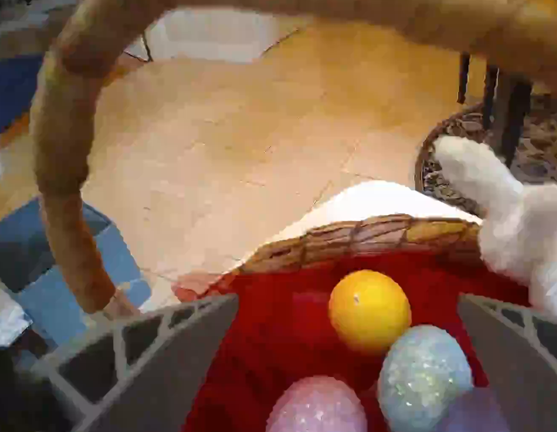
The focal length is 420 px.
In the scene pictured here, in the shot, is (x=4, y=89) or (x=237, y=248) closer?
(x=237, y=248)

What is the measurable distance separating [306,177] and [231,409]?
1.674 metres

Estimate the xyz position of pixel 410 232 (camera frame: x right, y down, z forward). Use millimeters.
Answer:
(76, 11, 234)

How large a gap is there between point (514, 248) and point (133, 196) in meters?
1.896

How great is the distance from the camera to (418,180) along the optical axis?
1.676m

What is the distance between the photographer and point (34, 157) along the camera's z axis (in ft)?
0.340

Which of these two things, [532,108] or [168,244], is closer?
[168,244]

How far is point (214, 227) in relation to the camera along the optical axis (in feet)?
5.523

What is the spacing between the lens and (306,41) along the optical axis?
3.140 metres

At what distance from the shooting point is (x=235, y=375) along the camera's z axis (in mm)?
191

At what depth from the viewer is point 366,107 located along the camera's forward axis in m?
2.226

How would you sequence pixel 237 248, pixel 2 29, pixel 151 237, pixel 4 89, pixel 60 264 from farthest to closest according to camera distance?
pixel 2 29, pixel 4 89, pixel 151 237, pixel 237 248, pixel 60 264

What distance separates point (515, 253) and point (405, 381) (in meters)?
0.077

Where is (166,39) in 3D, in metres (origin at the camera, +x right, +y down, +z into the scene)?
(-0.895, -1.356, 3.167)

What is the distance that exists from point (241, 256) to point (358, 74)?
1.595 m

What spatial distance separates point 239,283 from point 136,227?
1.624 m

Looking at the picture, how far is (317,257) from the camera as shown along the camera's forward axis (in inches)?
9.41

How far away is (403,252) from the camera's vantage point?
23.1 centimetres

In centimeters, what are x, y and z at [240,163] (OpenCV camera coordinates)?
(-18.8, -24.8, 198.1)

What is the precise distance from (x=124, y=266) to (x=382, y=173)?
3.582 ft

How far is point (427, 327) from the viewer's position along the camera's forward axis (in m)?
0.170

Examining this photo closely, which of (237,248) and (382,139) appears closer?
(237,248)

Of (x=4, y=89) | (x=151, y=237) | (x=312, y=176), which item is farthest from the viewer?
(x=4, y=89)
